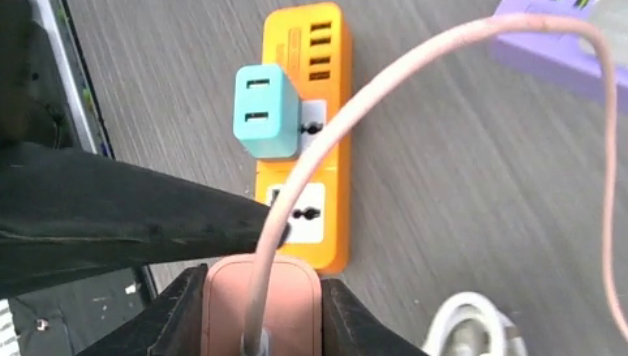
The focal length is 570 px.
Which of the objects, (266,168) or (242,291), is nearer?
(242,291)

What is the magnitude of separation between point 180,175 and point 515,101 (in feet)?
0.70

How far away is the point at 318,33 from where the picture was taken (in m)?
0.34

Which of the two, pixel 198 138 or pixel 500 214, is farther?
pixel 198 138

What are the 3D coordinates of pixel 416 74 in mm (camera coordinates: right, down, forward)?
(61, -62, 352)

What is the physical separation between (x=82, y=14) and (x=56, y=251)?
1.257 ft

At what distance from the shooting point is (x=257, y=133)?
0.28 metres

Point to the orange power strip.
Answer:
(308, 144)

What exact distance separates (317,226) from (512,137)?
0.12 meters

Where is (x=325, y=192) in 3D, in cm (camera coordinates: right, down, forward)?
(0.5, 0.8, 31.5)

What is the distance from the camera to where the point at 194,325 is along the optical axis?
0.379 feet

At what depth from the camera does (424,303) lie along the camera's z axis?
31.6 cm

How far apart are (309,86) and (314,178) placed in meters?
0.06

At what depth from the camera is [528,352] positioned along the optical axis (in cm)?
29.7

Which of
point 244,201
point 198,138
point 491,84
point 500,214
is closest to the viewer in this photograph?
point 244,201

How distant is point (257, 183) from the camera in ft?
1.07

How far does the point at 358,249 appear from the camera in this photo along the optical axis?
1.093 ft

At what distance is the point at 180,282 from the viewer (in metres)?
0.13
